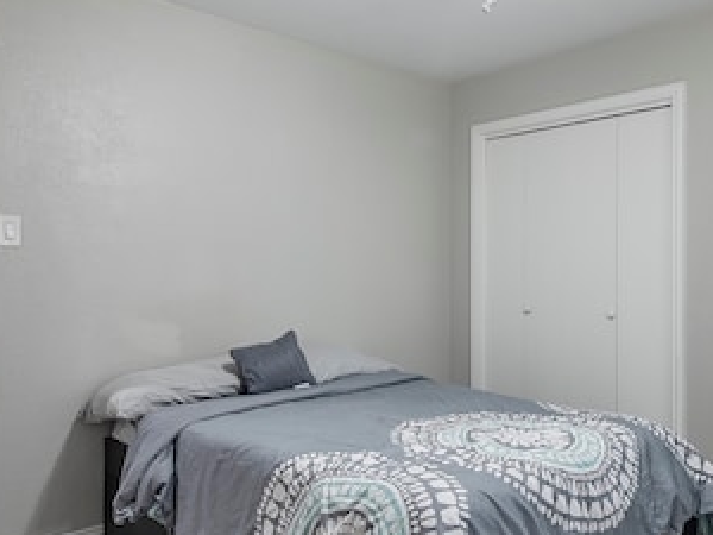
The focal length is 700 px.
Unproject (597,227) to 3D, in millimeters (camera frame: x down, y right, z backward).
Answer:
(-219, 1322, -3780)

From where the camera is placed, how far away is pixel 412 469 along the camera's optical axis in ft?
6.27

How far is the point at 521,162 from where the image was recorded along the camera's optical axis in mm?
4171

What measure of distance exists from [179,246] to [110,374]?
2.18ft

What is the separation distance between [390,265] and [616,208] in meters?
1.35

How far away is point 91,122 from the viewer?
3093mm

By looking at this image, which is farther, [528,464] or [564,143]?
[564,143]

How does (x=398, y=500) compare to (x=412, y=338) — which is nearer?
(x=398, y=500)

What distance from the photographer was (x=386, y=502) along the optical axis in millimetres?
1742

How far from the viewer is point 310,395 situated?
2980 millimetres

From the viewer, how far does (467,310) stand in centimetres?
448

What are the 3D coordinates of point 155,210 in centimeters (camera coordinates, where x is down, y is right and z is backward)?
(-26, -92, -329)

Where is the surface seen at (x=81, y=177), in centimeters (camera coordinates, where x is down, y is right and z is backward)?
(-39, -117, -306)

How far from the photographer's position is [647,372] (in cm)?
355

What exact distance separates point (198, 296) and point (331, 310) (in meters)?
0.84

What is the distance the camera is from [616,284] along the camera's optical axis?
3697 millimetres

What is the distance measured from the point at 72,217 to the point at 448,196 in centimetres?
240

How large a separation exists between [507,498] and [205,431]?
1129mm

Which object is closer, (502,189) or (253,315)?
(253,315)

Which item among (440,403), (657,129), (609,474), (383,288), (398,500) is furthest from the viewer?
(383,288)

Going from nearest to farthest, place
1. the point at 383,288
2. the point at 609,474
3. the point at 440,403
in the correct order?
the point at 609,474
the point at 440,403
the point at 383,288

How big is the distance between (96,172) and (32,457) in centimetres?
122

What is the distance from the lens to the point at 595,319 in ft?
12.4
